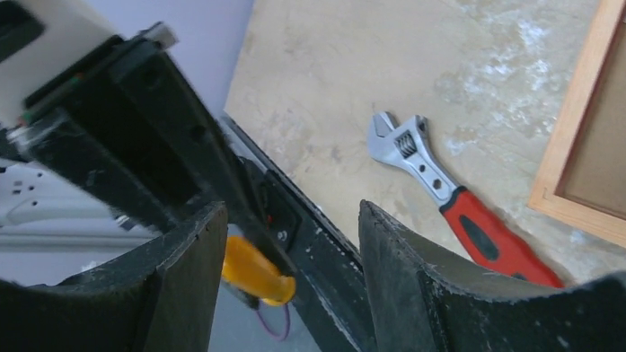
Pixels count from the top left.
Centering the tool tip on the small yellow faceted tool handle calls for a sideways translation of 1.8 cm left.
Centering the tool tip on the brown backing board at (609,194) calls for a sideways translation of 18.2 cm right.
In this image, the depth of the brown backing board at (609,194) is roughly 22.1 cm.
